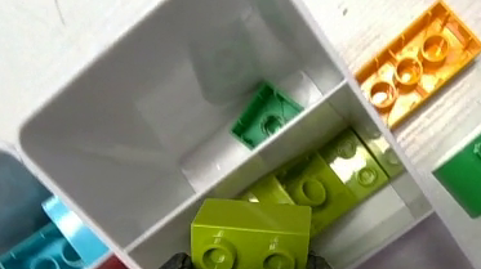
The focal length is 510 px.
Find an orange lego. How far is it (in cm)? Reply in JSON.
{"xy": [437, 45], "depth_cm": 24.4}
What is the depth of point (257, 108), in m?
0.26
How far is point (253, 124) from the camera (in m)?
0.26
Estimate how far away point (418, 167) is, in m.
0.26
